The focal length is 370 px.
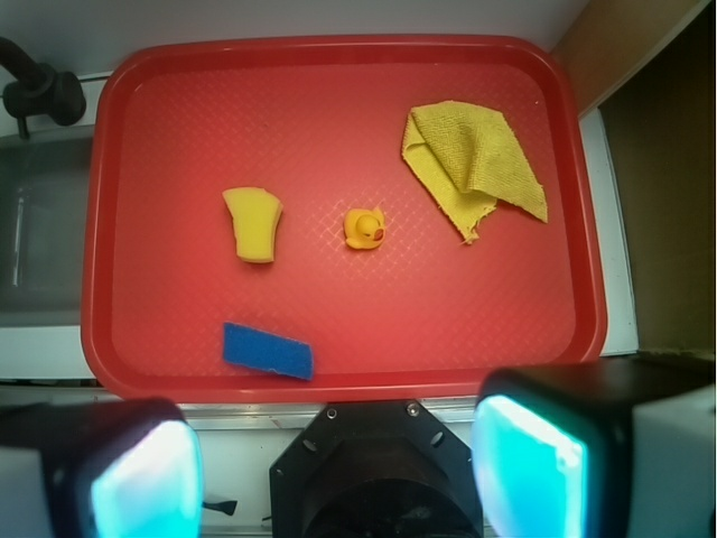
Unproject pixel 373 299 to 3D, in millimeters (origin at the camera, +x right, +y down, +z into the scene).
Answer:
(26, 20, 293)

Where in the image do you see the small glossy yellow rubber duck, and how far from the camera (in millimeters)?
[365,228], 276 millimeters

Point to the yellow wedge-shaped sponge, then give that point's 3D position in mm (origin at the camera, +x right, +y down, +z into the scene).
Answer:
[254,222], at (-63, -38, 272)

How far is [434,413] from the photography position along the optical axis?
277mm

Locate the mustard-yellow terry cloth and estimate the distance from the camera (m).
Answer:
(476,164), 0.271 m

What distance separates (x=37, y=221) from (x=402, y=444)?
350 millimetres

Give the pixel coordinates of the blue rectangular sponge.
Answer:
[266,350]

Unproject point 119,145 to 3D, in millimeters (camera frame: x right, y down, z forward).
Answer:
(-191, -112, 308)

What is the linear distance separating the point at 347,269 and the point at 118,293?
7.36 inches

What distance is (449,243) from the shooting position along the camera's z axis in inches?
11.80

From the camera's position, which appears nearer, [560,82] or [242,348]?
[242,348]

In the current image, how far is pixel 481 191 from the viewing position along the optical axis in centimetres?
30.1

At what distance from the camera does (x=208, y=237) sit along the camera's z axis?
29.9 cm

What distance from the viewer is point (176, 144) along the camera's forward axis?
1.016 ft

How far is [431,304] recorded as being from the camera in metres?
0.29

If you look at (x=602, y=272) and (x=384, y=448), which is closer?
(x=384, y=448)

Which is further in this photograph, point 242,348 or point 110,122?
point 110,122

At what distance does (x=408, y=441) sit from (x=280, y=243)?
0.18m

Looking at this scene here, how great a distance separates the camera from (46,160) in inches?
12.15

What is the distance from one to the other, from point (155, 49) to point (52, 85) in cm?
9.3

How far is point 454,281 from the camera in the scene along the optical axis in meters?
0.30
